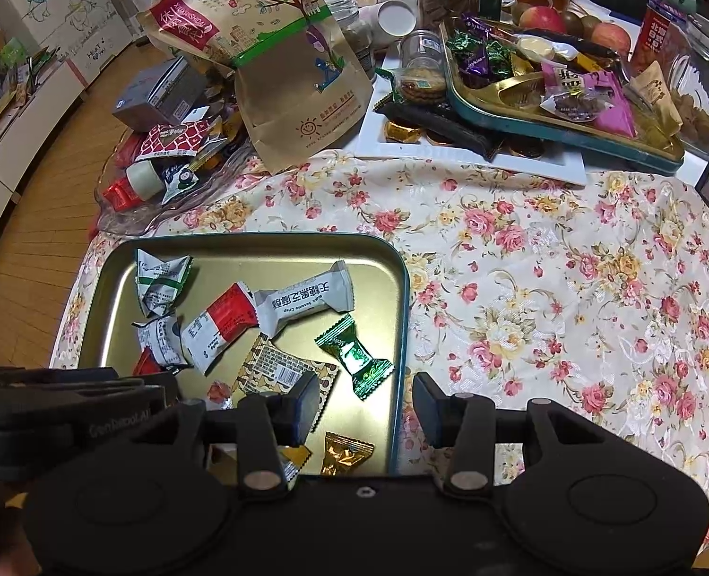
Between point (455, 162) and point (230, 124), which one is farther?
point (230, 124)

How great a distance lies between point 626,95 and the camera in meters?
0.266

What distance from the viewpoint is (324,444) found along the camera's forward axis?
0.244 meters

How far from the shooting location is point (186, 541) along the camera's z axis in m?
0.038

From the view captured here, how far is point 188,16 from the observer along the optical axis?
0.738 feet

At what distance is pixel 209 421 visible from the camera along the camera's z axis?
0.270 feet

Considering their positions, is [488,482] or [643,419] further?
[643,419]

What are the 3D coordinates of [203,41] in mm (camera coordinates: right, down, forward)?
(-141, -224, 242)

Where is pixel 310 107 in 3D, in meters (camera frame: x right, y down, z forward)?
(-0.045, -0.178, 0.314)

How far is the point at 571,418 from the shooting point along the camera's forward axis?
2.84 inches

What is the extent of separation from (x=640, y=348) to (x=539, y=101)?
253mm

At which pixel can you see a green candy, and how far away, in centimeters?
(355,357), 26.1 centimeters

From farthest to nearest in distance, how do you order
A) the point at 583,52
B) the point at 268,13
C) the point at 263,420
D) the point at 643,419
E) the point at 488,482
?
1. the point at 583,52
2. the point at 268,13
3. the point at 643,419
4. the point at 263,420
5. the point at 488,482

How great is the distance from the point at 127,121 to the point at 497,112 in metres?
0.467

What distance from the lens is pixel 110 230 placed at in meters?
0.333

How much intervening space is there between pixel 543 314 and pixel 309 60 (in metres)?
0.319

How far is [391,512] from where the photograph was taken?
0.163ft

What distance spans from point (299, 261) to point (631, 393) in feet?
1.016
